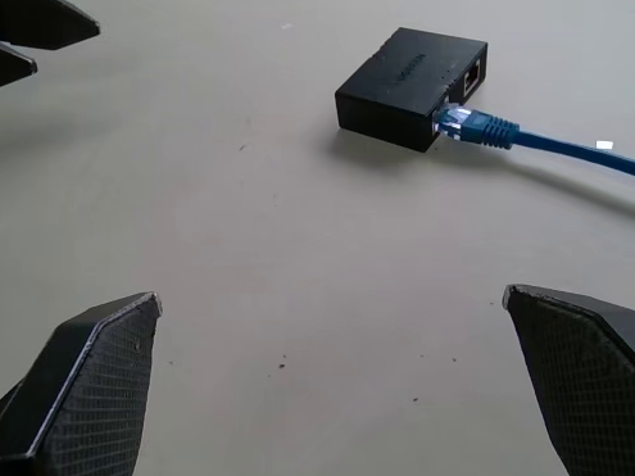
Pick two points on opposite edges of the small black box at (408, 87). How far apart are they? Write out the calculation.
Real span ≈ 6.2 cm
Endpoints: (369, 135), (451, 36)
Apparent span = √((451 - 369)² + (135 - 36)²) = 129 px
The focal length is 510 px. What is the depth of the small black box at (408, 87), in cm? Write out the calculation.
Distance from the camera = focal length · real span / apparent span = 510 · 6.2 / 129 = 24.5 cm
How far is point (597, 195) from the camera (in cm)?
18.7
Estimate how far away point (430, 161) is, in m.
0.22
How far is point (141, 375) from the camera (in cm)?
8.9
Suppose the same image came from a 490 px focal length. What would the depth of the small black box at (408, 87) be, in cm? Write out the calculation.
Distance from the camera = focal length · real span / apparent span = 490 · 6.2 / 129 = 23.6 cm
